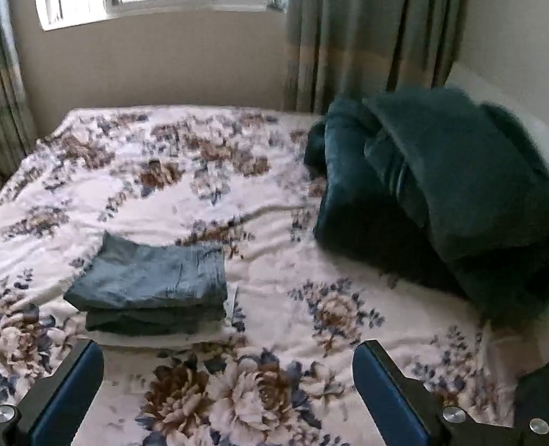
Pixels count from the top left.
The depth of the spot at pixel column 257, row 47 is 153.4 cm.
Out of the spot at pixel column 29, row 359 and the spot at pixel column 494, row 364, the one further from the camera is the spot at pixel column 494, row 364.
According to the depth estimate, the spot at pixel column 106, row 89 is 163.6 cm from the camera.
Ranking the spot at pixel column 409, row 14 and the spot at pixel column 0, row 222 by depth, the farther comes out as the spot at pixel column 409, row 14.
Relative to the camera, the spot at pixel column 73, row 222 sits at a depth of 89.7 cm.
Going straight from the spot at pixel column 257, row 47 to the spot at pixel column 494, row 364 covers 161.6 cm.
